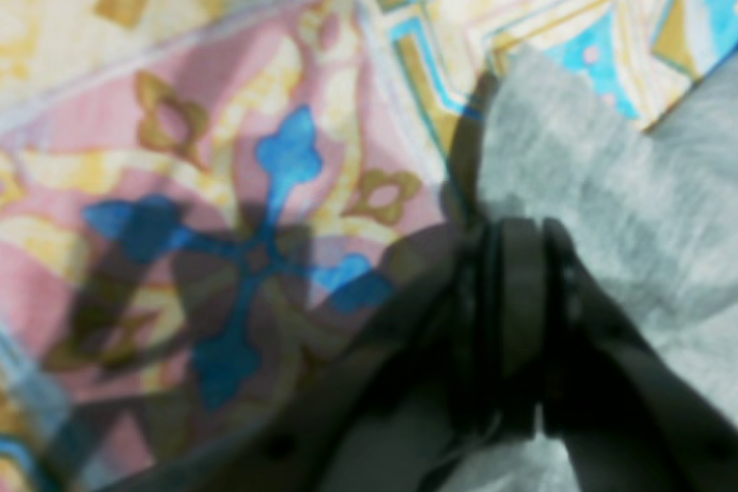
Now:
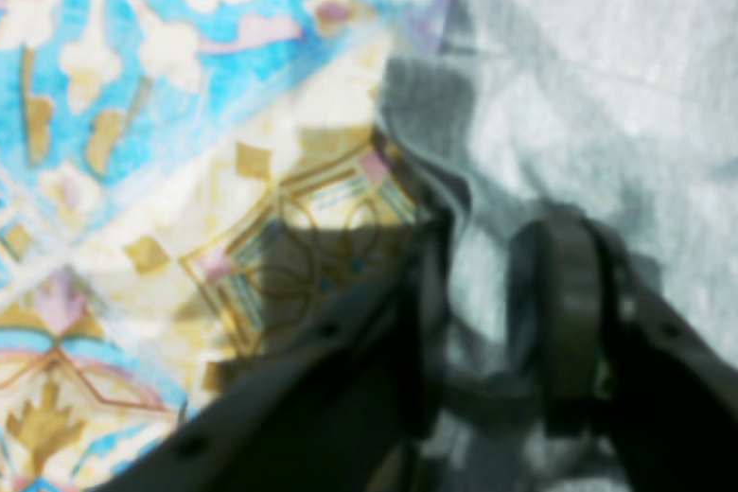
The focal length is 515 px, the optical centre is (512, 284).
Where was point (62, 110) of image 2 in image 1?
out of view
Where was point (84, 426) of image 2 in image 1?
out of view
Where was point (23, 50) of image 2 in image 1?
out of view
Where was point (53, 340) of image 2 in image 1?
out of view
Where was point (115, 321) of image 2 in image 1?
out of view
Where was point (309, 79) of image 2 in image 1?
out of view
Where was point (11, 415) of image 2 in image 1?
out of view
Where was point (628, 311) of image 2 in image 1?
on the gripper
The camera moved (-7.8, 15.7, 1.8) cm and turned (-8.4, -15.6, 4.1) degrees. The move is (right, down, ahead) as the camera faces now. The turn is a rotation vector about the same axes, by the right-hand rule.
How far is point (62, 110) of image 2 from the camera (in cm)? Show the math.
In image 1: out of view, so can't triangulate
Depth: about 11.2 cm
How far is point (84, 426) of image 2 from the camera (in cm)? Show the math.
In image 1: out of view, so can't triangulate
Depth: about 12.3 cm
